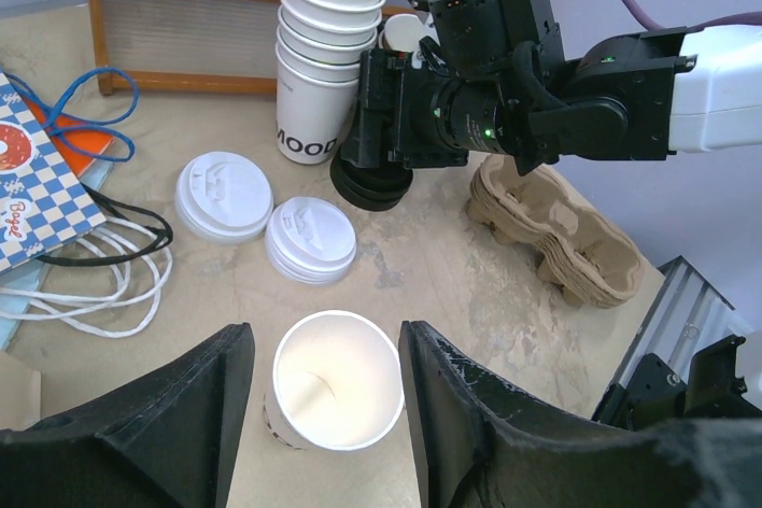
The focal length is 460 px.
### What is the projected distance from the fingertips to the white lids near (223,196) along the approach direction?
a. 15.3 cm
b. 24.1 cm
c. 38.0 cm
b

### How far into the scene is the pulp cup carriers near (551,228), counting from the camera?
a. 13.2 cm
b. 49.6 cm
c. 25.6 cm
b

### Give the along-axis distance from the fingertip plane to the open paper cup near (336,384).
a. 16.9 cm
b. 9.9 cm
b

### Looking at the image, is the pulp cup carriers near (551,228) situated on the gripper's left or right?
a. left
b. right
b

